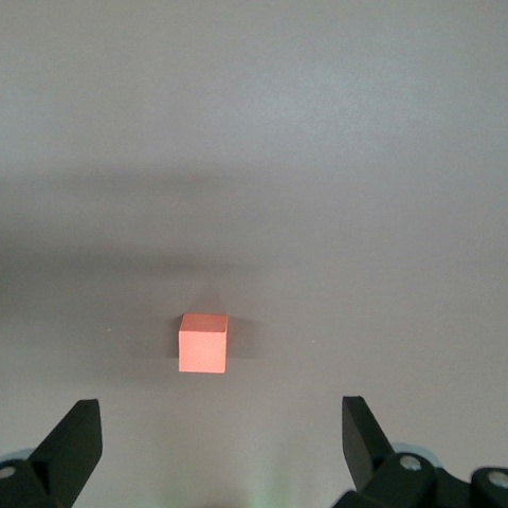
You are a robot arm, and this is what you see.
The orange cube sits 38 cm from the gripper's fingertips.
